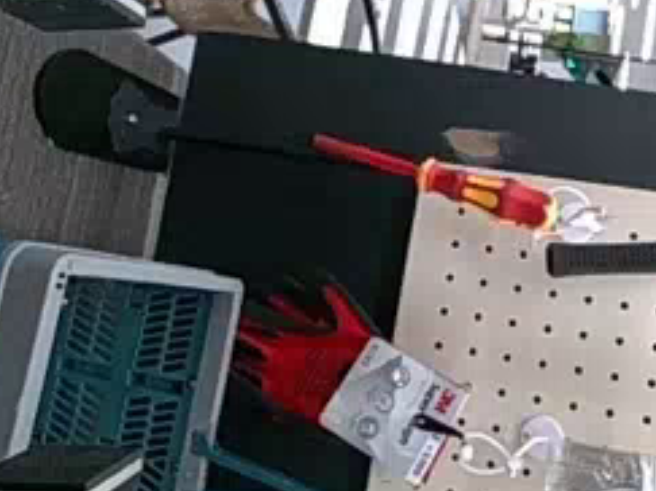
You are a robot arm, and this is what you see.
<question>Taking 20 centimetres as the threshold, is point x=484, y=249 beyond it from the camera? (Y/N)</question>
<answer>Y.</answer>
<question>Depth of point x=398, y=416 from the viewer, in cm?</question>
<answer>About 42.9 centimetres.</answer>
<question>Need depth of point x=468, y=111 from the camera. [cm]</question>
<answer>About 53.8 centimetres.</answer>
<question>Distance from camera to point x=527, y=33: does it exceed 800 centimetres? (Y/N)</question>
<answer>N.</answer>
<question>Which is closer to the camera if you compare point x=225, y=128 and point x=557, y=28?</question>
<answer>Point x=225, y=128.</answer>
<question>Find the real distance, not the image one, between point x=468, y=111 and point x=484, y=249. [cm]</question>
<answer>About 14.2 centimetres.</answer>
